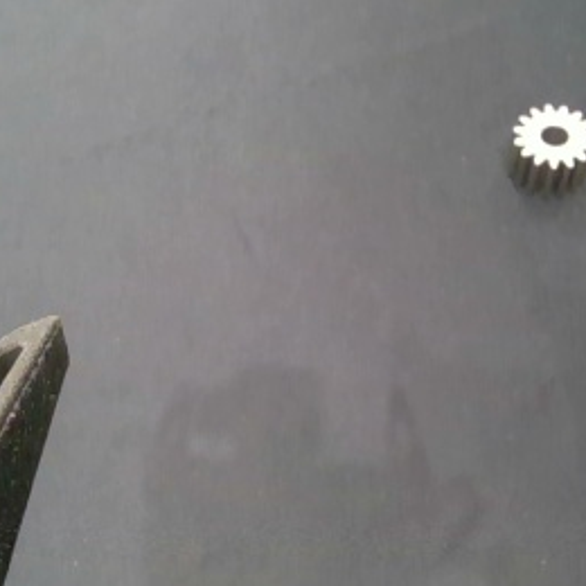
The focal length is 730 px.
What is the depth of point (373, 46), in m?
0.46
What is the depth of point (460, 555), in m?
0.32
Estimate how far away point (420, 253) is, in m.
0.39
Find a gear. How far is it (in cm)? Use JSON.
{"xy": [555, 140], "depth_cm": 39.3}
